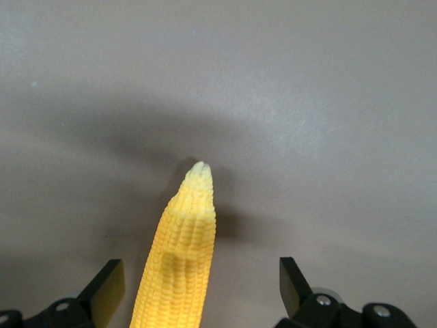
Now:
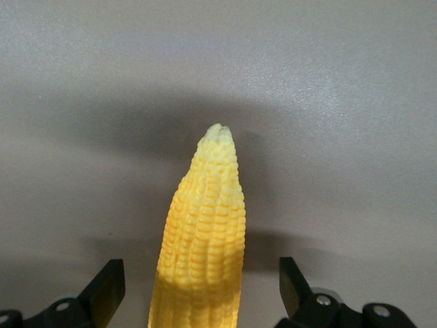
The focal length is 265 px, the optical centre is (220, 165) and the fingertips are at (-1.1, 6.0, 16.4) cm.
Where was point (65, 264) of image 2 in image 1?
[63, 257]
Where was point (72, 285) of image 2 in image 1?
[68, 276]
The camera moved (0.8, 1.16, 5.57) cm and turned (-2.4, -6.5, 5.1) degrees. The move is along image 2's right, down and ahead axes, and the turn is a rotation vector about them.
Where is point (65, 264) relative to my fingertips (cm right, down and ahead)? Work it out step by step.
Match in image 1: (63, 257)
Lens distortion: small
Without the rotation = (63, 257) rotated by (2.4, 6.5, -5.1) degrees = (111, 251)
Parallax in x = 111 − 65 = 46 px
Pixels from centre = 111 − 220 = -109 px
Depth = (focal length × move right − pixels from centre × move ahead) ÷ parallax = (265 × 0.8 − (-109) × 5.57) ÷ 46 = (212 − (-607.13)) ÷ 46 = 819.13 ÷ 46 = 17.8 cm
Right of the camera = (x − centre x) × depth ÷ focal length = (65 − 220) × 17.8 ÷ 265 = -10.4 cm
Down from the camera = (y − centre y) × depth ÷ focal length = (264 − 165) × 17.8 ÷ 265 = 6.6 cm
Offset = (right, down, depth) − fingertips = (-10.4, 6.6, 17.8) − (-1.1, 6.0, 16.4) = (-9.3, 0.6, 1.4) cm
Would the fingertips close on that exact spot? no
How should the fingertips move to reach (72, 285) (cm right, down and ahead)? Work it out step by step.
Match in image 1: (68, 276)
Lens distortion: small
Without the rotation = (68, 276) rotated by (2.4, 6.5, -5.1) degrees = (117, 269)
Parallax in x = 117 − 72 = 45 px
Pixels from centre = 117 − 220 = -103 px
Depth = (focal length × move right − pixels from centre × move ahead) ÷ parallax = (265 × 0.8 − (-103) × 5.57) ÷ 45 = (212 − (-573.71)) ÷ 45 = 785.71 ÷ 45 = 17.5 cm
Right of the camera = (x − centre x) × depth ÷ focal length = (72 − 220) × 17.5 ÷ 265 = -9.8 cm
Down from the camera = (y − centre y) × depth ÷ focal length = (285 − 165) × 17.5 ÷ 265 = 7.9 cm
Offset = (right, down, depth) − fingertips = (-9.8, 7.9, 17.5) − (-1.1, 6.0, 16.4) = (-8.7, 1.9, 1.1) cm
Would the fingertips close on that exact spot? no
